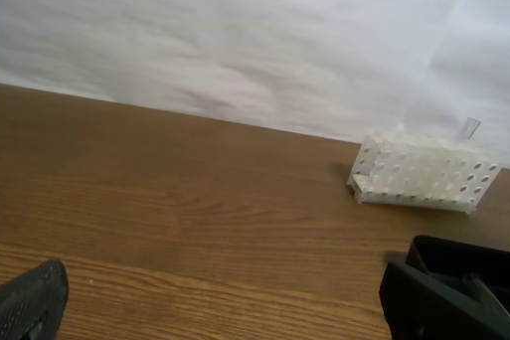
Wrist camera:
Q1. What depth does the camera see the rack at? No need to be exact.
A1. Estimated at 44 cm.

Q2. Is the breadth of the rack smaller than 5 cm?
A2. No.

